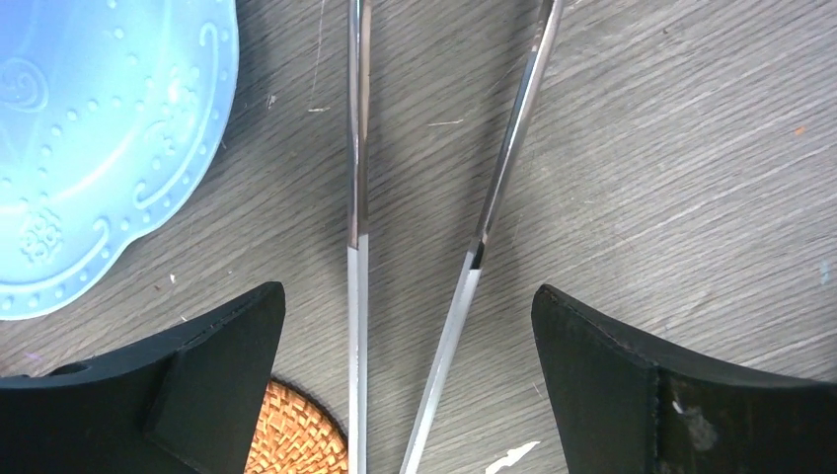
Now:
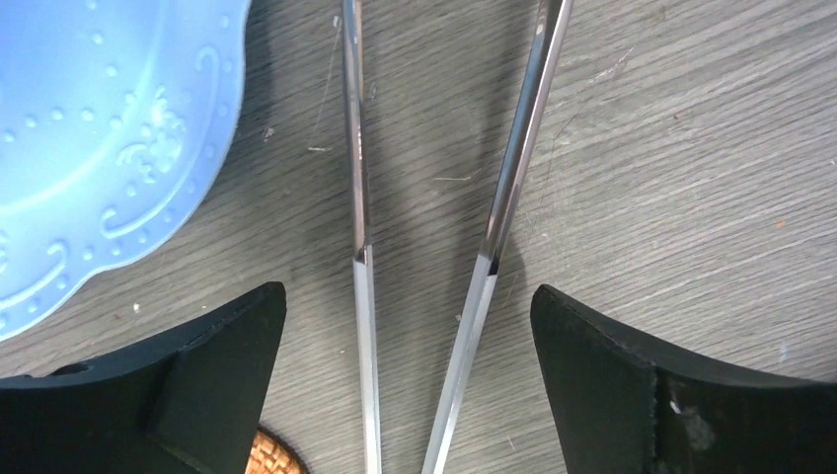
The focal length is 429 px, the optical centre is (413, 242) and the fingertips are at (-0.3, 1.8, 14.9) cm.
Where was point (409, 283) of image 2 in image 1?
[416, 231]
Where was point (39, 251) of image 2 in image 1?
[87, 228]
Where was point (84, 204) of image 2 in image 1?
[120, 183]
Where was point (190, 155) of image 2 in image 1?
[201, 121]
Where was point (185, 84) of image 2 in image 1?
[192, 61]
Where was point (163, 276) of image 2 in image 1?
[193, 245]
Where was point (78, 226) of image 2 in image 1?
[116, 202]
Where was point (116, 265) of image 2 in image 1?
[148, 229]
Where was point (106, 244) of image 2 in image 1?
[138, 214]
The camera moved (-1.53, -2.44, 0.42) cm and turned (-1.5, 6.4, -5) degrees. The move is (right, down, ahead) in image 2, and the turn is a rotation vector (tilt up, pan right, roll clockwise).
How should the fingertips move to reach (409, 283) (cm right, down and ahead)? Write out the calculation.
Match in image 1: (416, 231)
Lens distortion: small
With the camera's turn undone = (416, 231) rotated by (1.5, -6.4, 5) degrees = (369, 218)
Disparity in y = 218 - 283 = -65 px
Pixels from centre = 218 - 242 = -24 px
Depth = (focal length * move down - pixels from centre * move ahead) / disparity = (429 * (-2.44) - (-24) * 0.42) / (-65) = (-1046.76 - (-10.08)) / (-65) = -1036.68 / (-65) = 15.9 cm
Right of the camera = (x - centre x) * depth / focal length = (409 - 413) * 15.9 / 429 = -0.1 cm
Down from the camera = (y - centre y) * depth / focal length = (283 - 242) * 15.9 / 429 = 1.5 cm
From the fingertips = (right, down, depth) - fingertips = (-0.1, 1.5, 15.9) - (-0.3, 1.8, 14.9) = (0.2, -0.3, 1.0) cm
Between the fingers? maybe
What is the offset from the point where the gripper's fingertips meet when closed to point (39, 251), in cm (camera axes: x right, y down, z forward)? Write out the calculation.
Match in image 1: (87, 228)
Lens distortion: small
With the camera's turn undone = (87, 228) rotated by (1.5, -6.4, 5) degrees = (7, 181)
Disparity in y = 181 - 251 = -70 px
Pixels from centre = 181 - 242 = -61 px
Depth = (focal length * move down - pixels from centre * move ahead) / disparity = (429 * (-2.44) - (-61) * 0.42) / (-70) = (-1046.76 - (-25.62)) / (-70) = -1021.14 / (-70) = 14.6 cm
Right of the camera: about -12.9 cm
Down from the camera: about 0.3 cm
From the fingertips = (right, down, depth) - fingertips = (-12.9, 0.3, 14.6) - (-0.3, 1.8, 14.9) = (-12.6, -1.5, -0.3) cm
Between the fingers? no
